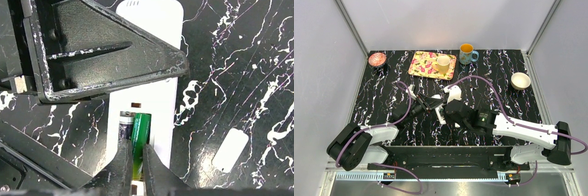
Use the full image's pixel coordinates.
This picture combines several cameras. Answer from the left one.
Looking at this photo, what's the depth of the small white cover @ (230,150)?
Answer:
329mm
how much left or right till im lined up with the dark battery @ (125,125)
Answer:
10mm left
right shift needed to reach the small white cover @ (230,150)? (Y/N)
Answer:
Y
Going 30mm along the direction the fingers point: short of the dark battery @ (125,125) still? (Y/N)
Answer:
N
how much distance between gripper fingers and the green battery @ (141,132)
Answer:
12mm
